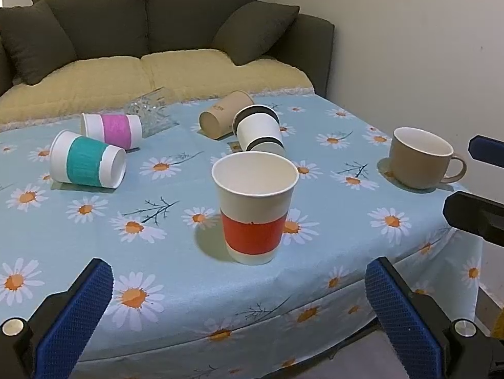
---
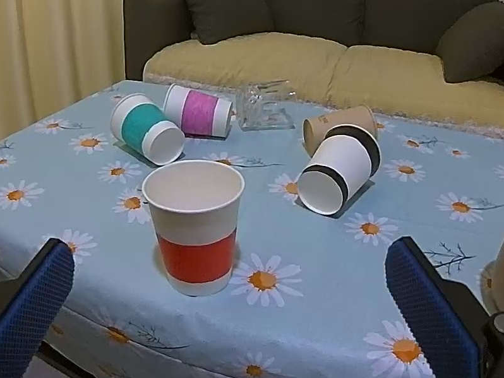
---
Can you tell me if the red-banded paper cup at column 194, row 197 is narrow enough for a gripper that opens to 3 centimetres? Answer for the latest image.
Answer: no
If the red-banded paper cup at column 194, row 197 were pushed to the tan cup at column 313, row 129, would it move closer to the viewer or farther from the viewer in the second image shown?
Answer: farther
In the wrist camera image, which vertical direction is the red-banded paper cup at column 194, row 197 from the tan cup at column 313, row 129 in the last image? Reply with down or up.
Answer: down
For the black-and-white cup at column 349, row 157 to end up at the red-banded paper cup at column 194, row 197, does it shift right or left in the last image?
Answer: left
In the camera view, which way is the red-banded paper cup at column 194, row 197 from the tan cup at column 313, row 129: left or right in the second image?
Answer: left
